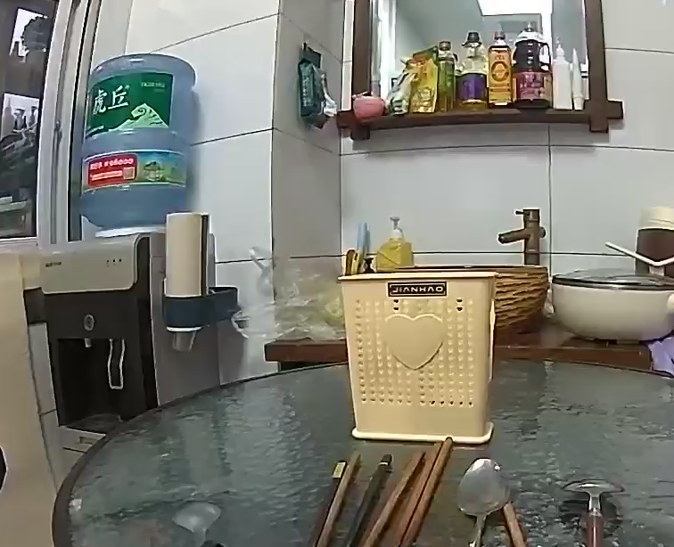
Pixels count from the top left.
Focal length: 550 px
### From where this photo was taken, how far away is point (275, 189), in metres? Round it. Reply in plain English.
In camera coordinates, point (275, 189) has a depth of 1.3 m.

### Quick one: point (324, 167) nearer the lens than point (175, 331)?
No.

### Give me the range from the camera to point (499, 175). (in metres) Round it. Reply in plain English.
From where the picture was taken, point (499, 175) is about 1.4 m away.

